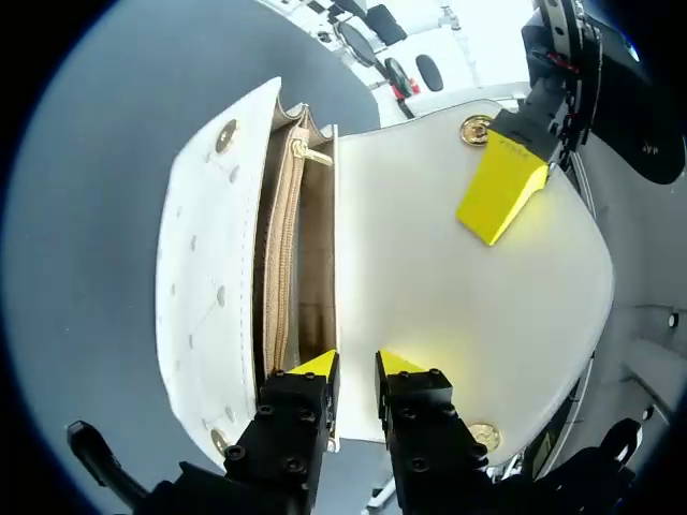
the spot at pixel 419,83 camera depth: 2328 mm.
viewer distance to the spot at pixel 243,225: 71 mm.
deeper object, the spot at pixel 174,312 vs the spot at pixel 429,104: The spot at pixel 429,104.
